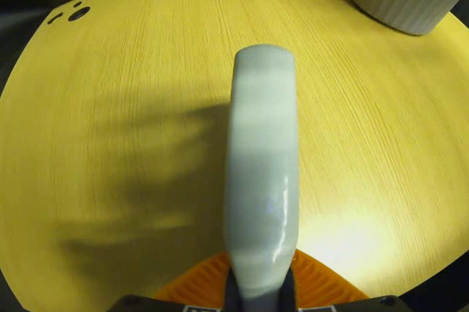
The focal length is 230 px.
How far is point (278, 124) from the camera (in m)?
0.103
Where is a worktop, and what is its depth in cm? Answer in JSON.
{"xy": [140, 116], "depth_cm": 17.6}
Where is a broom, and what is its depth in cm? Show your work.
Pixel: (262, 168)
Endpoints: (224, 223), (298, 223)
Size in pixels = 298 - 224 = 74 px
Actual size ~ 3.1 cm
Distance = focal length * actual size / size in pixels = 230 * 3.1 / 74 = 9.6 cm
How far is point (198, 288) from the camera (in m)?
0.083
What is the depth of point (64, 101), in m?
0.175
